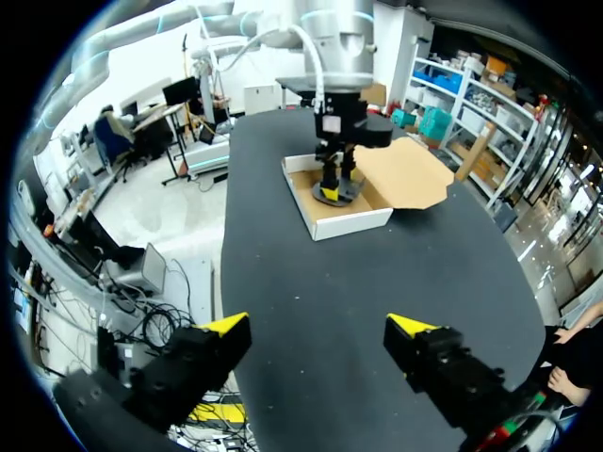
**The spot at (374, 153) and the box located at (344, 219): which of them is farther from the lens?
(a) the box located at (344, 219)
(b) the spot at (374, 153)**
b

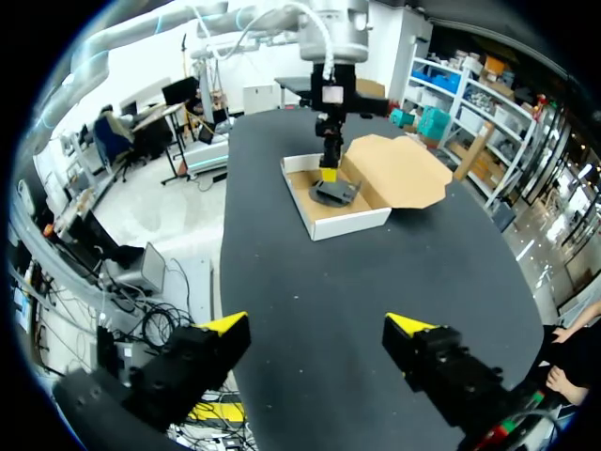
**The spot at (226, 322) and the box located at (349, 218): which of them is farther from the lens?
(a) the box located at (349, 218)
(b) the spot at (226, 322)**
a

